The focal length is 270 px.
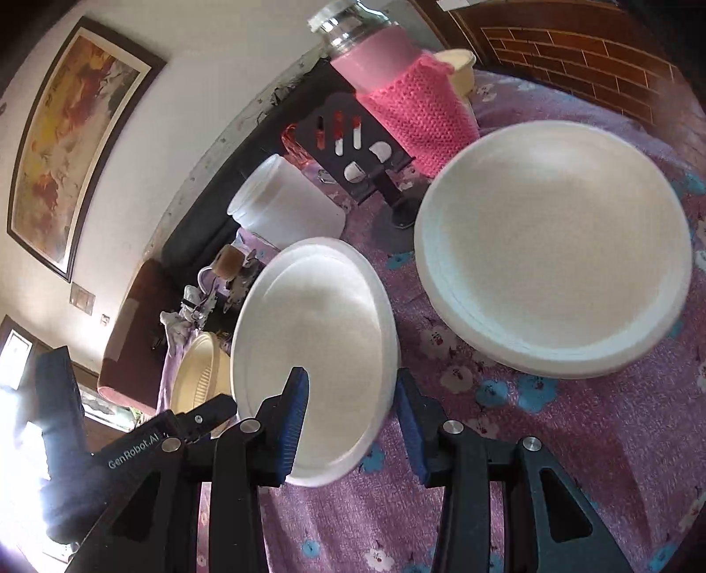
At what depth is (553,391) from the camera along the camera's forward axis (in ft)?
0.339

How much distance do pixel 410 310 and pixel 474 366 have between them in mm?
62

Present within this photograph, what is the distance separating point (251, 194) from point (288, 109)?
1.137 metres

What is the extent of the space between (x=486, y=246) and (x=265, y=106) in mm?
1513

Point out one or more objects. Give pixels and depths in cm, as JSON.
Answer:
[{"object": "white foam plate", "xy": [316, 352], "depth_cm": 20.4}]

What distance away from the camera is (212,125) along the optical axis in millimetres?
1122

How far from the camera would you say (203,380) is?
340mm

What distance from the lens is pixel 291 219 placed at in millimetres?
252

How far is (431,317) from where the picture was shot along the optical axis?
0.171 meters

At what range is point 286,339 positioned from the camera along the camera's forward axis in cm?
21.1

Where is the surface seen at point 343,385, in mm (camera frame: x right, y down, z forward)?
(-4, 56, 182)

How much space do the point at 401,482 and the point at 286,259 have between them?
166 millimetres

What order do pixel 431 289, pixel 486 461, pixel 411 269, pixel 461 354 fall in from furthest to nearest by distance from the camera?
1. pixel 411 269
2. pixel 461 354
3. pixel 431 289
4. pixel 486 461

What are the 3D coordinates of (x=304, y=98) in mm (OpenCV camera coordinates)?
(-202, -949, 968)

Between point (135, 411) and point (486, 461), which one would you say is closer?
point (486, 461)

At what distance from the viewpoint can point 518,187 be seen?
0.460 feet

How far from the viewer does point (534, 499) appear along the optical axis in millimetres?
43

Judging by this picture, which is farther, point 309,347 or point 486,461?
point 309,347
